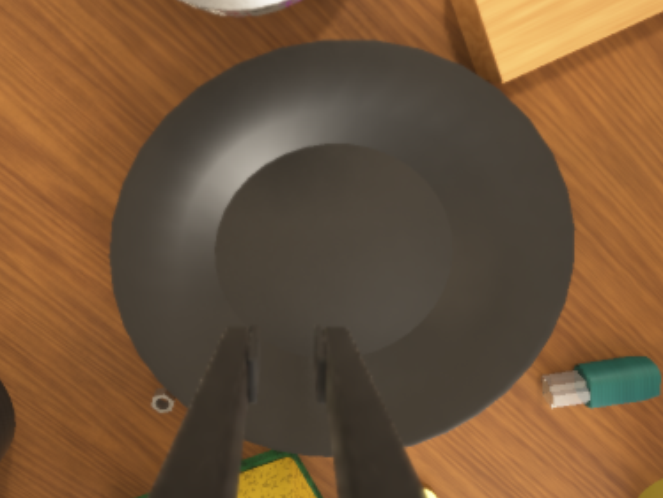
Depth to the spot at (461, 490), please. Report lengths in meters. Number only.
0.251

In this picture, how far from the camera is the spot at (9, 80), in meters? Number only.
0.143

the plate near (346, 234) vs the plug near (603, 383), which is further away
plug

